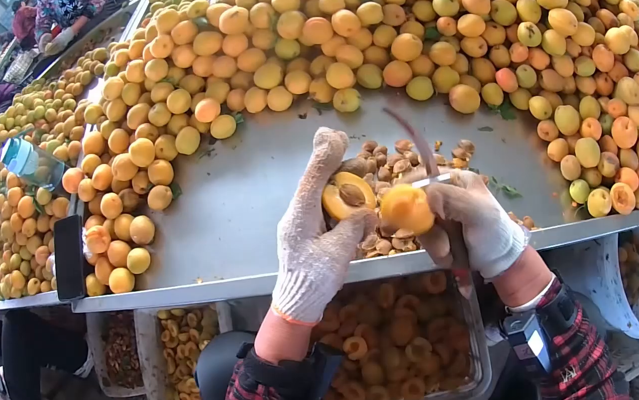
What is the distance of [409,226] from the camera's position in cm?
25.8

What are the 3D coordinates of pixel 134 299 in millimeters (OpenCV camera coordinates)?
(-293, 144, 405)

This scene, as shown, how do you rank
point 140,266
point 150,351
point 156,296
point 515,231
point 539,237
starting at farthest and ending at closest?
1. point 150,351
2. point 140,266
3. point 156,296
4. point 539,237
5. point 515,231

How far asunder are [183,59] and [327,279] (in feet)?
1.69

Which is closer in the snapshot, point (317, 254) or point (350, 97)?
point (317, 254)

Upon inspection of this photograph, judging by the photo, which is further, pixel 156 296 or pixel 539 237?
pixel 156 296

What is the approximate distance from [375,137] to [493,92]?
0.724 feet

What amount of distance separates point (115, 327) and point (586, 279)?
1.38 m

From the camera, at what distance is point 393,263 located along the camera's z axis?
1.141 feet

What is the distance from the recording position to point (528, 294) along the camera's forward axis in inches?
9.03

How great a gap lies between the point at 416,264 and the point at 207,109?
16.24 inches

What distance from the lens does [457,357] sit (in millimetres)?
470

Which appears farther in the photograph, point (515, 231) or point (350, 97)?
point (350, 97)

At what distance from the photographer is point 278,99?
0.51 m

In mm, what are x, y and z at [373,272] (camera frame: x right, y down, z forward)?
(63, 84, 353)

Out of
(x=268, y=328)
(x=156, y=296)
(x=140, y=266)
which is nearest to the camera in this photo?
(x=268, y=328)

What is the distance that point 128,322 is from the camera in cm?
83.8

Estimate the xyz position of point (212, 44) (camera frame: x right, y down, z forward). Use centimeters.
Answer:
(-19.9, -29.6, 50.4)

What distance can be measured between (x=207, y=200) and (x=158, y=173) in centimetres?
11.6

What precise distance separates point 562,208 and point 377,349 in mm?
416

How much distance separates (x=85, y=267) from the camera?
461 mm

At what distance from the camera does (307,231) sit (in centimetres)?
25.9

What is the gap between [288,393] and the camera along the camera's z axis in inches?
10.24
